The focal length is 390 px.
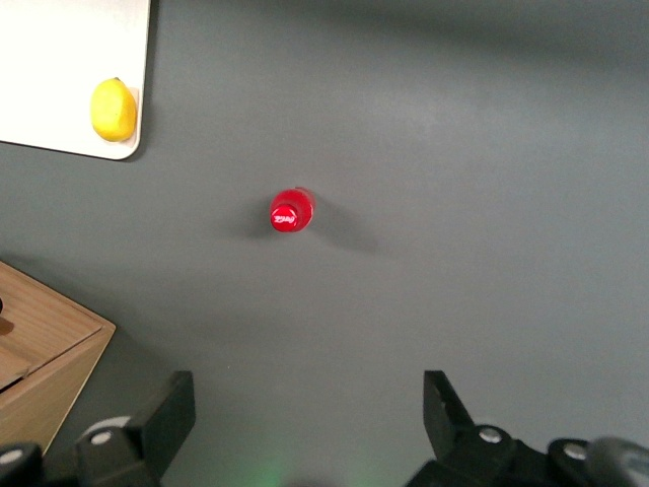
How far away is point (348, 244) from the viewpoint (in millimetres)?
596

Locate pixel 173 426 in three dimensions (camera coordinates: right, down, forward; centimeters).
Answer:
(-5.0, 5.9, 12.6)

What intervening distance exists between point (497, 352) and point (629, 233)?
27.5 centimetres

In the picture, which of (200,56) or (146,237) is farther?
(146,237)

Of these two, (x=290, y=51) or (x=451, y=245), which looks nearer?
(x=290, y=51)

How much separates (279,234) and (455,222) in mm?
268

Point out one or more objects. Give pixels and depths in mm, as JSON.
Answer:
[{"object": "tray", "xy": [61, 61], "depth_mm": 537}, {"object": "red bottle", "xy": [291, 212], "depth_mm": 397}, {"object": "lemon", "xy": [114, 110], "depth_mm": 508}]

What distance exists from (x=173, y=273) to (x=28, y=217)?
22.8cm

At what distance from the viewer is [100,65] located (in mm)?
539

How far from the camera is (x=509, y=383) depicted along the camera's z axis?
0.65 meters

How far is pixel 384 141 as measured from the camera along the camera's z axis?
1.867 feet

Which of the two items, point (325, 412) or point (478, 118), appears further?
point (325, 412)

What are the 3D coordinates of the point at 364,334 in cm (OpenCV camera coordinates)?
(5.6, 14.4, 62.4)

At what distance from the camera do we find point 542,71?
55.5 cm

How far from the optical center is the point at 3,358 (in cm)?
42.7

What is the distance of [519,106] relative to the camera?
1.849 ft

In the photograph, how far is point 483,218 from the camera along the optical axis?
593 mm

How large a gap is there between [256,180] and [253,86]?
13.1cm
